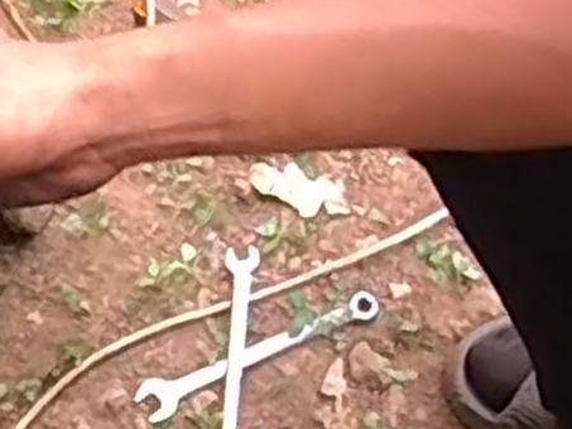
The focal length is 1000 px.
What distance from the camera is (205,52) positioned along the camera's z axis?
1.180 ft

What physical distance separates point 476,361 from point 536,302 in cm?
14.6

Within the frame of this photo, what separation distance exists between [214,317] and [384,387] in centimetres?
13.2

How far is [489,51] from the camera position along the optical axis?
346 mm

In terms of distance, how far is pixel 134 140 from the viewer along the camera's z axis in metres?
0.38

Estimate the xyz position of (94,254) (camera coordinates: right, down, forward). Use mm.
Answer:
(-141, 29, 725)

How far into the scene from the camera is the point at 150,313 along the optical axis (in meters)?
0.72

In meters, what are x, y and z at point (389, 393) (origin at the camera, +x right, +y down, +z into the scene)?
(0.074, 0.128, 0.716)

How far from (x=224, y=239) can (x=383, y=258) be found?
0.12m

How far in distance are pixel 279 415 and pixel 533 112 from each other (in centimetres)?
39.8

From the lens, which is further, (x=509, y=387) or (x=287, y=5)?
(x=509, y=387)

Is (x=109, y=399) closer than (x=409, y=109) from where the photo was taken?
No

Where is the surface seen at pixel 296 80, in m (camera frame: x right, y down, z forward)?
(0.004, -0.048, 0.359)

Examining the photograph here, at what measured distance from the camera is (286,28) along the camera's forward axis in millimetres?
357

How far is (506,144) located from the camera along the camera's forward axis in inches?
14.68

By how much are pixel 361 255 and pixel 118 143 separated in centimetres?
38.9

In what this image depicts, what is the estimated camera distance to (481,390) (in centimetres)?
69.7

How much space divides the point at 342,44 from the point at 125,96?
81mm

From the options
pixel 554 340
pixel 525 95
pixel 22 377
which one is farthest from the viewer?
pixel 22 377

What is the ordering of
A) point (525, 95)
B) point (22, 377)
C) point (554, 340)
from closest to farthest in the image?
point (525, 95) → point (554, 340) → point (22, 377)

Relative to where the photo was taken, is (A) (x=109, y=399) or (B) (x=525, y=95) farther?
(A) (x=109, y=399)

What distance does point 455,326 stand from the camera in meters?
0.73

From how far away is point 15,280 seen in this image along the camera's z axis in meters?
0.71
